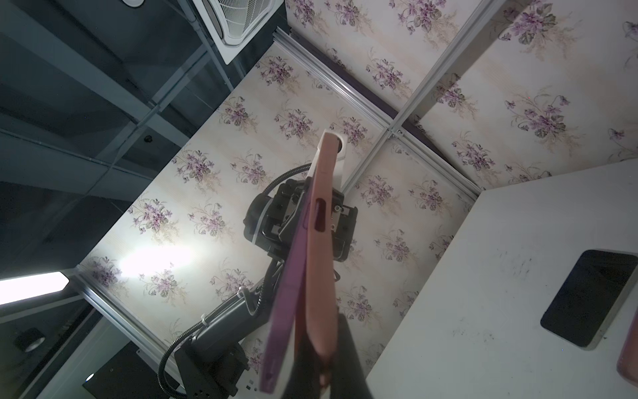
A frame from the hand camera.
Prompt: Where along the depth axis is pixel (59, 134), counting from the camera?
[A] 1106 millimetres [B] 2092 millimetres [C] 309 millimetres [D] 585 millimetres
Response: B

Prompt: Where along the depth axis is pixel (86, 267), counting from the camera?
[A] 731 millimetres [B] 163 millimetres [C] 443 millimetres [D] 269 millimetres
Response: A

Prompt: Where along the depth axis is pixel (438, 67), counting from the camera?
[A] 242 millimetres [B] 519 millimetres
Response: B

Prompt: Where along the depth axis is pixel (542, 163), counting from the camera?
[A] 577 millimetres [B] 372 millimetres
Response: A

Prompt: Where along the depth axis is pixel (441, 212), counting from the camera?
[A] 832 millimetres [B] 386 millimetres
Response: A

